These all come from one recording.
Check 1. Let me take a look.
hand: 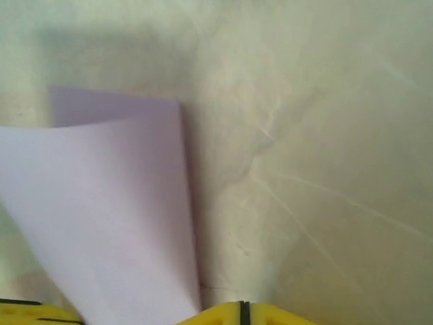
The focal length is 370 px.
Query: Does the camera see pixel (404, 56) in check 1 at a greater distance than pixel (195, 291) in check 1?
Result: nope
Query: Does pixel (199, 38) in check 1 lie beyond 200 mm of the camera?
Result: nope
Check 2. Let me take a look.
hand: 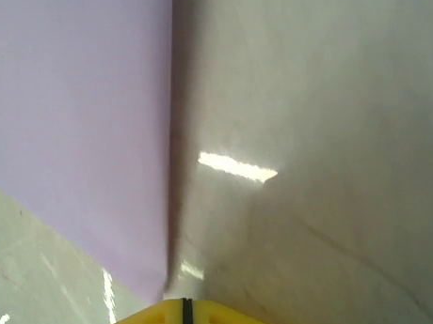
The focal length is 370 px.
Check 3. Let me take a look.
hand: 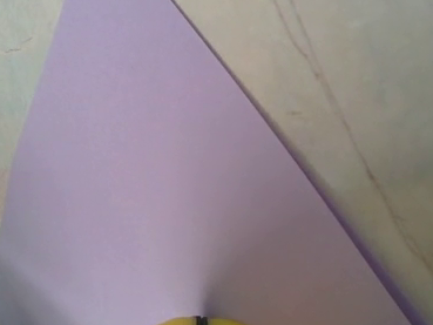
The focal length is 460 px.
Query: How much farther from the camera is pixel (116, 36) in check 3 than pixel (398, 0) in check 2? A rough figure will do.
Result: 33 mm
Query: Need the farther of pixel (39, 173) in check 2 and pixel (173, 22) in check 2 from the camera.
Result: pixel (39, 173) in check 2
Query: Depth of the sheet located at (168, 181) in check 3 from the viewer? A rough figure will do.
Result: ~88 mm
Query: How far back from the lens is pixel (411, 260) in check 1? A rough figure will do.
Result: ~66 mm
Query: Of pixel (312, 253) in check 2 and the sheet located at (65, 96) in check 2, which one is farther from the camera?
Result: the sheet located at (65, 96) in check 2
